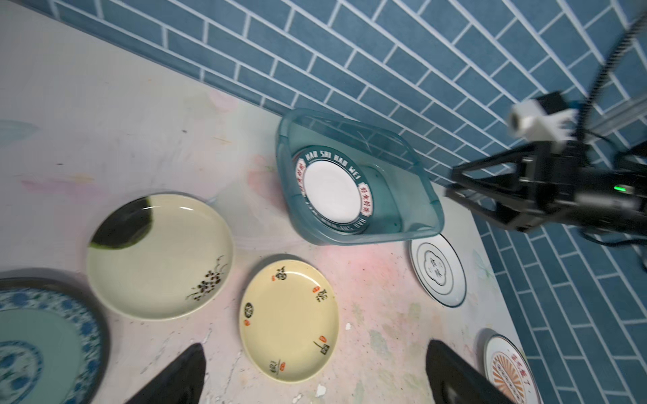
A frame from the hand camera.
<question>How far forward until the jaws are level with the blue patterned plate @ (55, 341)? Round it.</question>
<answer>8 cm</answer>
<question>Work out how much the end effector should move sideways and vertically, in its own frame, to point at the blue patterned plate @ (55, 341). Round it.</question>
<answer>left 25 cm, then down 11 cm</answer>
